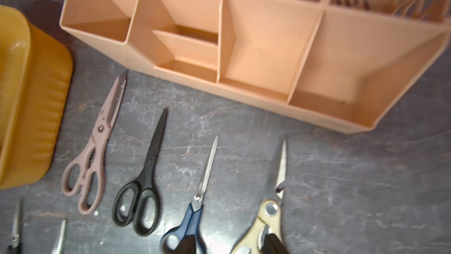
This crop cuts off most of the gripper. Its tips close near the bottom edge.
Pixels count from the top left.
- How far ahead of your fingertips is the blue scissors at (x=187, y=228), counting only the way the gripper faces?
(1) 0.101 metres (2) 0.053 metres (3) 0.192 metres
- 1
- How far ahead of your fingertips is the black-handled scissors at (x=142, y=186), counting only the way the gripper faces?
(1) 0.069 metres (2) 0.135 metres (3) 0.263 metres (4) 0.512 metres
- 2
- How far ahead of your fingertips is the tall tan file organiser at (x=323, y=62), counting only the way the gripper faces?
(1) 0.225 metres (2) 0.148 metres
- 2
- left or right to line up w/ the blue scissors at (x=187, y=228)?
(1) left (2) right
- 1
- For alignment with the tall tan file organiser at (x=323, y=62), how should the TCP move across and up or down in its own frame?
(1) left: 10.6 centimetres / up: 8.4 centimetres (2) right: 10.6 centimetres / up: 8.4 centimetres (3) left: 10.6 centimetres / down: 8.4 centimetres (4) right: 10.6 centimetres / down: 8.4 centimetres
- 2
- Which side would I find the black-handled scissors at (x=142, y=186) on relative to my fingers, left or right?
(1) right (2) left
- 2
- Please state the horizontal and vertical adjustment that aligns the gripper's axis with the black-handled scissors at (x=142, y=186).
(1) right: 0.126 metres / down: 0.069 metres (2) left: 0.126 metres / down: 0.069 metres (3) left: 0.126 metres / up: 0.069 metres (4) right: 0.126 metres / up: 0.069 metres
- 2
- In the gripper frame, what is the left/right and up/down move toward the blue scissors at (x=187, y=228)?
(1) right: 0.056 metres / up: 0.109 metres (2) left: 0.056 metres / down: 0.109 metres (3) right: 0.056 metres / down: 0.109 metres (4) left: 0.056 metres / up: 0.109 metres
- 2
